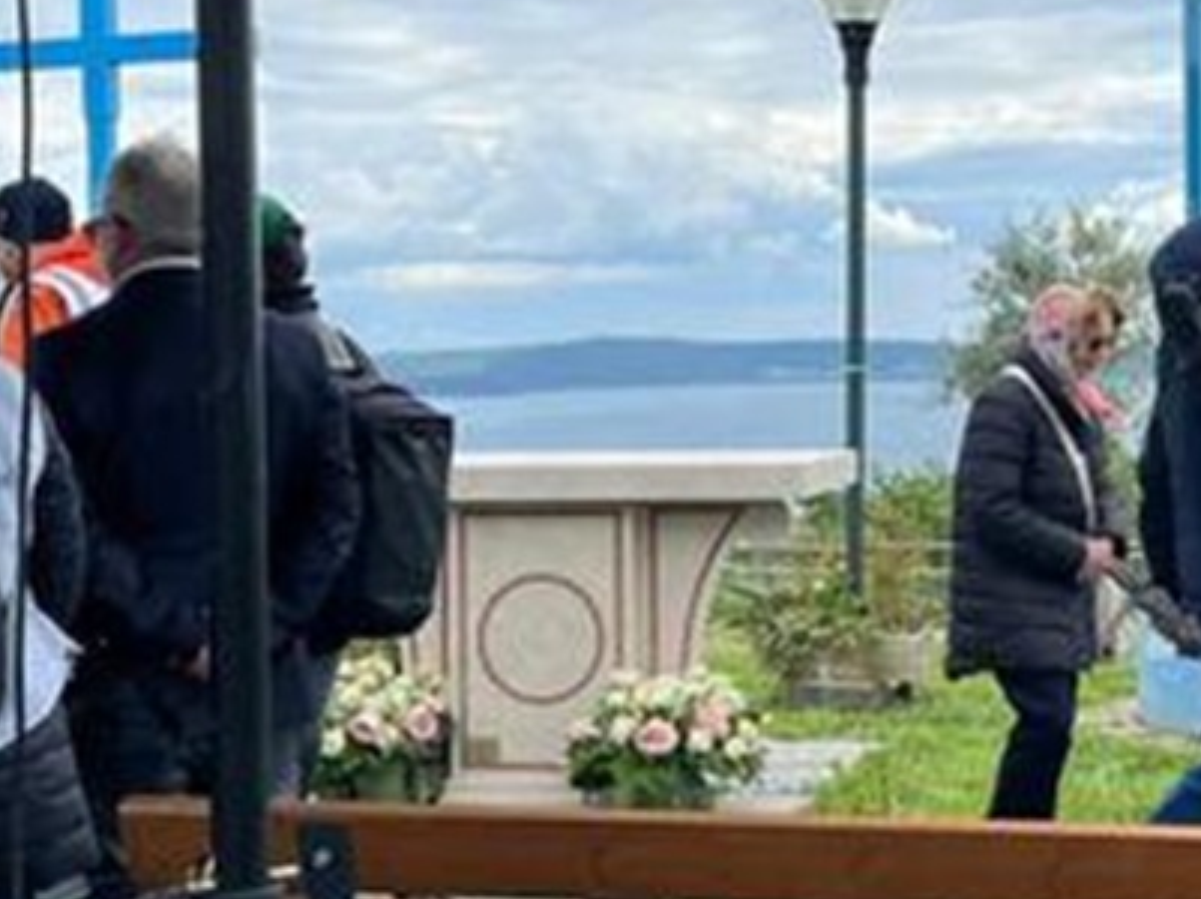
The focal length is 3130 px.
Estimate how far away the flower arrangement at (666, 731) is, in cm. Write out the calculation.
Endpoints: (567, 742), (767, 742)
Physical size ≈ 27.4 cm
Size in pixels = 767 − 567 = 200 px
Distance = focal length × physical size / size in pixels = 3130 × 27.4 / 200 = 428.8 cm
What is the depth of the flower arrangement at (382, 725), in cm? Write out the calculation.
Endpoints: (382, 647), (382, 802)
Physical size ≈ 21.2 cm
Size in pixels = 802 − 647 = 155 px
Distance = focal length × physical size / size in pixels = 3130 × 21.2 / 155 = 428.1 cm
